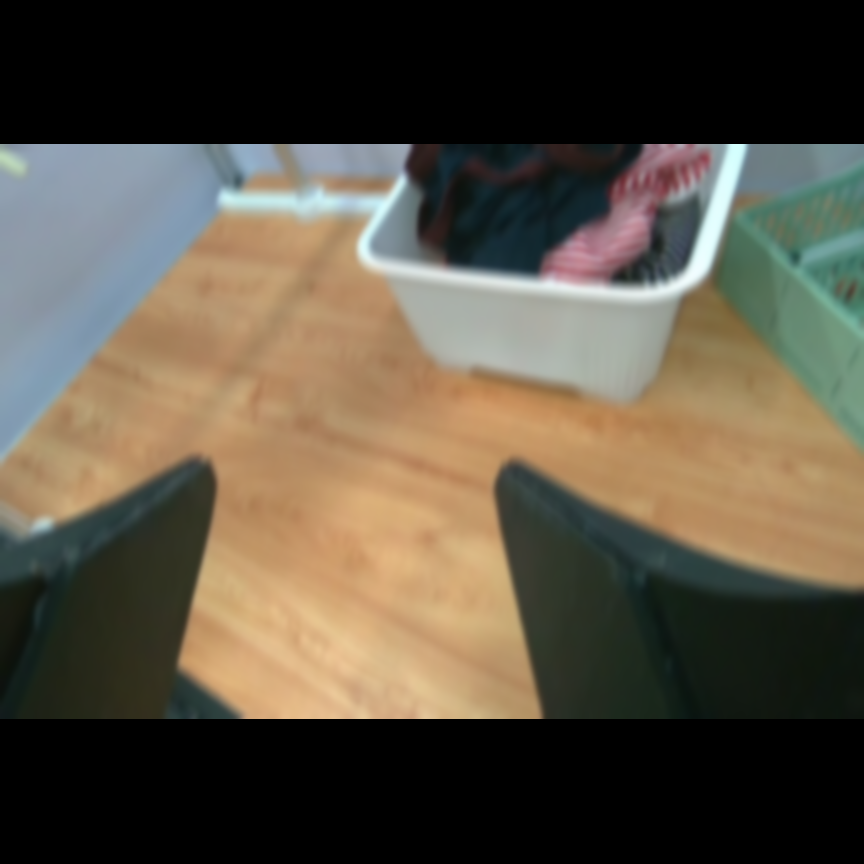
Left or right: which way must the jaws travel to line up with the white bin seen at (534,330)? Right.
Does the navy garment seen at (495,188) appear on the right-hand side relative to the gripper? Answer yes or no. Yes.
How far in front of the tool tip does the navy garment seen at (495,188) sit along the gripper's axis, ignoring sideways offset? Roughly 35.2 cm.
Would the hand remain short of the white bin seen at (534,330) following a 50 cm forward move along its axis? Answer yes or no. No.
